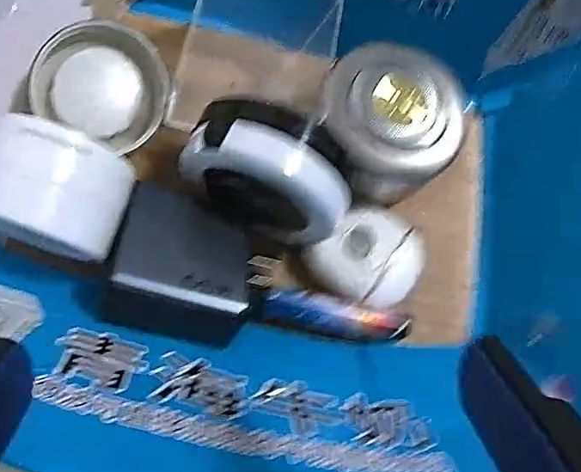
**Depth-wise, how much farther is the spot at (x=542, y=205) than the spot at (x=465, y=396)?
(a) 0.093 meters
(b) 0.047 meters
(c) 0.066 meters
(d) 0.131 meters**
d

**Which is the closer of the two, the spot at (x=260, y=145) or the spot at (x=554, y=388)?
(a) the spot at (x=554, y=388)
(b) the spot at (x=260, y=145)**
b

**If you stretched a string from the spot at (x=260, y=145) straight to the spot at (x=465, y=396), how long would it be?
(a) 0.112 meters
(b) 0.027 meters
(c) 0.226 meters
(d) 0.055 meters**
a

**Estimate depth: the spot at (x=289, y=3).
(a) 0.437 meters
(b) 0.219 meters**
b

